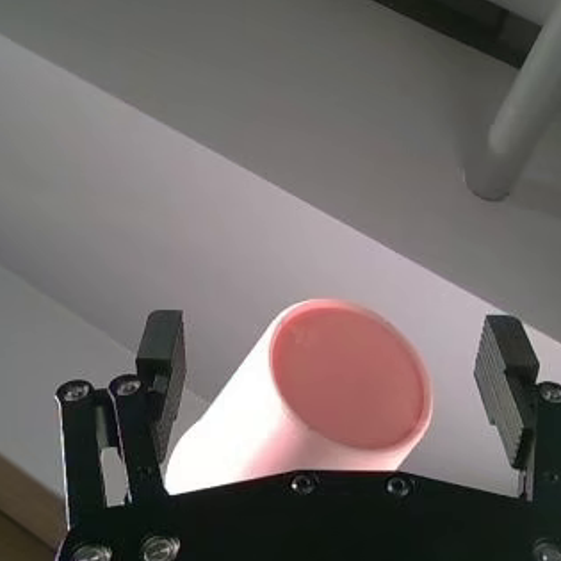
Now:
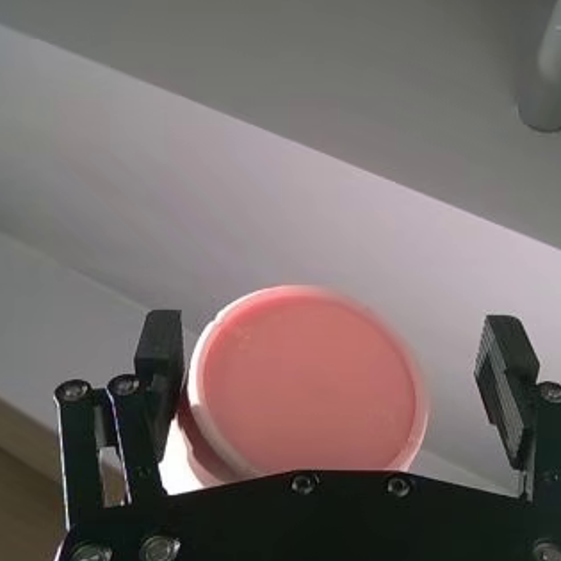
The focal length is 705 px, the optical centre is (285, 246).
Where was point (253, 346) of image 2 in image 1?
[304, 339]
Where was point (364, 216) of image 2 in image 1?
[320, 256]
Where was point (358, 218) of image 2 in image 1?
[314, 257]
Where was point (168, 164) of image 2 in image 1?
[137, 185]
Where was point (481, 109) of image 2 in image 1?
[435, 173]
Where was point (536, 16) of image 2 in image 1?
[490, 96]
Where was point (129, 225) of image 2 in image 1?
[84, 239]
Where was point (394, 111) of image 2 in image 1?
[358, 164]
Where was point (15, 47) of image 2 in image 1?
[2, 54]
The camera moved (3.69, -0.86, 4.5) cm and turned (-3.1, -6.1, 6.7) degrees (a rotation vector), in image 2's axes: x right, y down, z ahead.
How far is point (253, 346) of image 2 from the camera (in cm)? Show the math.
In image 1: (304, 339)
Lens distortion: small
With the camera's turn undone = (304, 339) rotated by (3.1, 6.1, -6.7) degrees = (388, 294)
Parallax in x = 388 - 253 = 135 px
Pixels from centre = 388 - 285 = 103 px
Depth = (focal length * move right - pixels from centre * move ahead) / parallax = (705 * 3.69 - 103 * 4.5) / 135 = (2601.45 - 463.5) / 135 = 2137.95 / 135 = 15.8 cm
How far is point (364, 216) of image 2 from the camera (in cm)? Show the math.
In image 1: (320, 256)
Lens distortion: small
With the camera's turn undone = (320, 256) rotated by (3.1, 6.1, -6.7) degrees = (395, 209)
Parallax in x = 395 - 364 = 31 px
Pixels from centre = 395 - 285 = 110 px
Depth = (focal length * move right - pixels from centre * move ahead) / parallax = (705 * 3.69 - 110 * 4.5) / 31 = (2601.45 - 495) / 31 = 2106.45 / 31 = 67.9 cm
